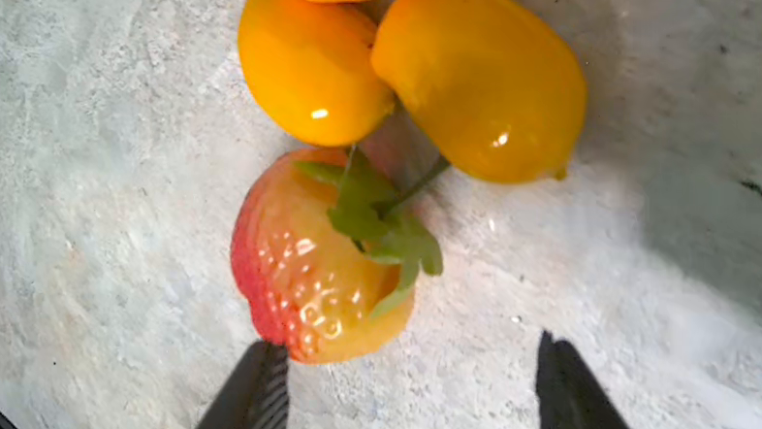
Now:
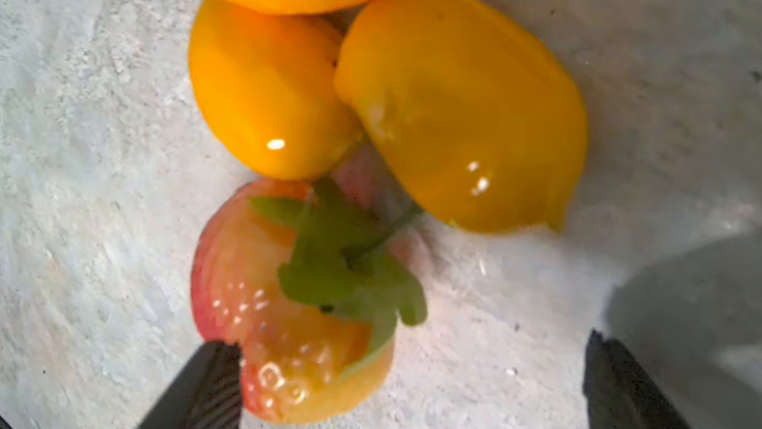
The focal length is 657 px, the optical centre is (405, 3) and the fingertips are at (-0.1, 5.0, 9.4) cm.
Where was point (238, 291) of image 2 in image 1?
[282, 240]
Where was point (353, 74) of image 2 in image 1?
[389, 52]
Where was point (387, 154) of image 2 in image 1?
[419, 119]
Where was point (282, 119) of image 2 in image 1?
[326, 91]
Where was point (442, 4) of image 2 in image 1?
out of view
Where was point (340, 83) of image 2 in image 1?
[376, 61]
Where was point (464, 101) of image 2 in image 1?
[488, 68]
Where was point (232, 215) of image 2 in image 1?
[275, 178]
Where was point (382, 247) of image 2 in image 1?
[407, 205]
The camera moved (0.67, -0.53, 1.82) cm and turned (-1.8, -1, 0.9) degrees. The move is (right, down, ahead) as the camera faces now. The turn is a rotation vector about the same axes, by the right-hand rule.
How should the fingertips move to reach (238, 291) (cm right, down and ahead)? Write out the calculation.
Match in image 1: (282, 240)
Lens distortion: small
With the camera's turn undone = (282, 240) rotated by (1.8, 1, -0.9) degrees = (299, 218)
Shift in y = 218 - 291 = -73 px
Pixels from centre = 218 - 3 = 215 px
Depth = (focal length * move down - pixels from centre * move ahead) / shift = (657 * (-0.53) - 215 * 1.82) / (-73) = (-348.21 - 391.3) / (-73) = -739.51 / (-73) = 10.1 cm
Right of the camera ≈ -2.6 cm
Down from the camera ≈ 4.2 cm
From the fingertips = (right, down, depth) - fingertips = (-2.6, 4.2, 10.1) - (-0.1, 5.0, 9.4) = (-2.5, -0.8, 0.7) cm
Is that point where the fingertips would close? maybe
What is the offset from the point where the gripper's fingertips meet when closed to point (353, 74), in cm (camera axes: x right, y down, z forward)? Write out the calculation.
Match in image 1: (389, 52)
Lens distortion: small
With the camera's turn undone = (389, 52) rotated by (1.8, 1, -0.9) degrees = (401, 31)
Shift in x = 401 - 353 = 48 px
Pixels from centre = 401 - 405 = -4 px
Depth = (focal length * move right - pixels from centre * move ahead) / shift = (657 * 0.67 - (-4) * 1.82) / 48 = (440.19 - (-7.28)) / 48 = 447.47 / 48 = 9.3 cm
Right of the camera = (x - centre x) * depth / focal length = (353 - 405) * 9.3 / 657 = -0.7 cm
Down from the camera = (y - centre y) * depth / focal length = (74 - 3) * 9.3 / 657 = 1.0 cm
From the fingertips = (right, down, depth) - fingertips = (-0.7, 1.0, 9.3) - (-0.1, 5.0, 9.4) = (-0.6, -4.0, -0.1) cm
Is that point where the fingertips would close? no
